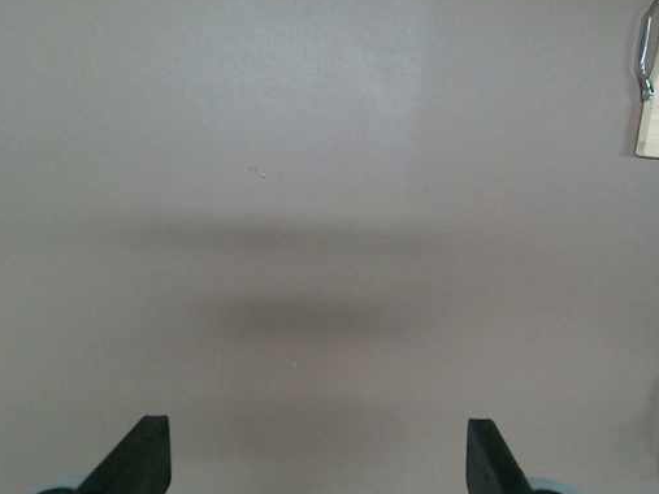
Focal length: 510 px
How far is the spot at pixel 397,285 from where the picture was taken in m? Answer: Approx. 0.563m.
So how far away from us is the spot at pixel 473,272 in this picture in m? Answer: Approx. 0.563m.
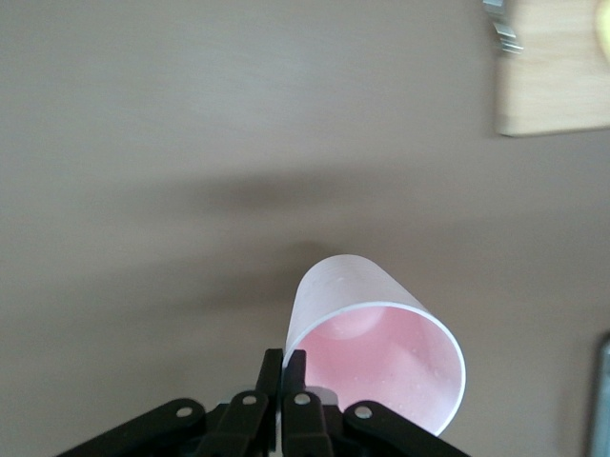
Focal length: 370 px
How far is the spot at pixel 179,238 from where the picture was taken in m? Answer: Approx. 0.290m.
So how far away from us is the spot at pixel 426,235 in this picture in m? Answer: Approx. 0.316m.
